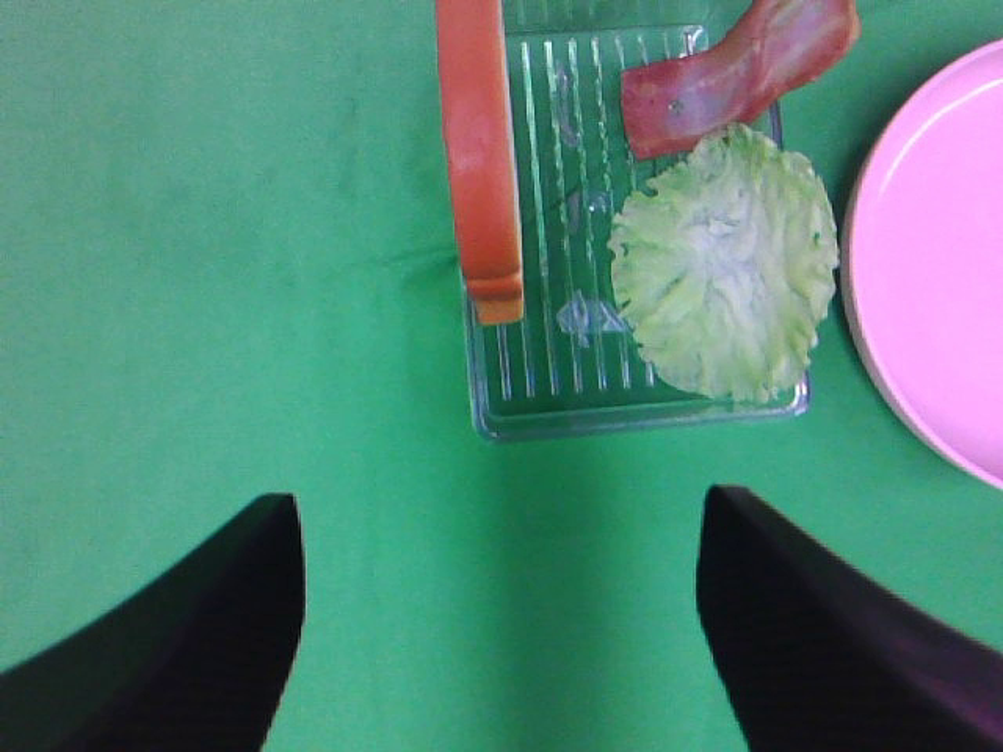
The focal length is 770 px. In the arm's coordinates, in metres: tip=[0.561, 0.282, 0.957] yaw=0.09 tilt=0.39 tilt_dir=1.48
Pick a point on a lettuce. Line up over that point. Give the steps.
Lettuce: pixel (726, 251)
Going straight down, the gripper lands at: (451, 419)
Error right in the picture ≈ 0.118 m
Error up in the picture ≈ 0.076 m
Picture right, in the arm's axes = (cos(yaw), sin(yaw)) = (cos(0.09), sin(0.09)) = (0.996, 0.090)
Picture up, in the arm's axes = (-sin(yaw), cos(yaw)) = (-0.090, 0.996)
Move = error right · picture right + error up · picture up = 0.118 · (0.996, 0.090) + 0.076 · (-0.090, 0.996) = (0.111, 0.086) m
Target = tip + move = (0.561, 0.282) + (0.111, 0.086) = (0.672, 0.368) m
Distance to move = √(0.111² + 0.086²) = 0.140 m
Lined up already (within 0.02 m)? 0.140 ≥ 0.02, so no
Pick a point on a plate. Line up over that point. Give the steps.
Plate: pixel (925, 220)
Going straight down, the gripper lands at: (451, 419)
Error right in the picture ≈ 0.214 m
Error up in the picture ≈ 0.093 m
Picture right, in the arm's axes = (cos(yaw), sin(yaw)) = (cos(0.09), sin(0.09)) = (0.996, 0.090)
Picture up, in the arm's axes = (-sin(yaw), cos(yaw)) = (-0.090, 0.996)
Move = error right · picture right + error up · picture up = 0.214 · (0.996, 0.090) + 0.093 · (-0.090, 0.996) = (0.205, 0.112) m
Target = tip + move = (0.561, 0.282) + (0.205, 0.112) = (0.766, 0.394) m
Distance to move = √(0.205² + 0.112²) = 0.234 m
Lined up already (within 0.02 m)? 0.234 ≥ 0.02, so no
